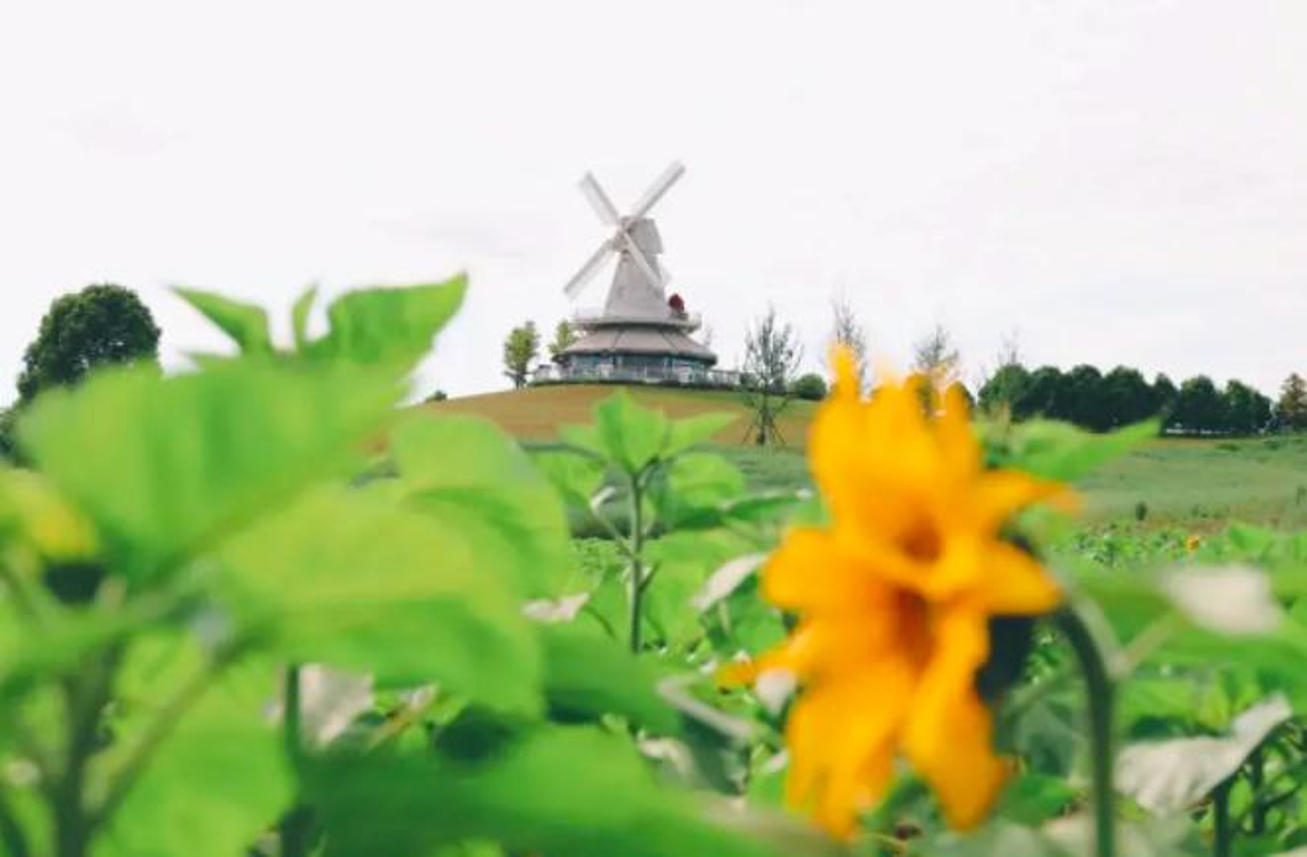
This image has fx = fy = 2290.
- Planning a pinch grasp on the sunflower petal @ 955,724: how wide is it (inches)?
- 1.1 in
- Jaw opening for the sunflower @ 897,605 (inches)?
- 3.9 in
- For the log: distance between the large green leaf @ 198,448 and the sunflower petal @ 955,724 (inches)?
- 10.5 in
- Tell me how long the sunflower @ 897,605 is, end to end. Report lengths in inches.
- 6.4 in
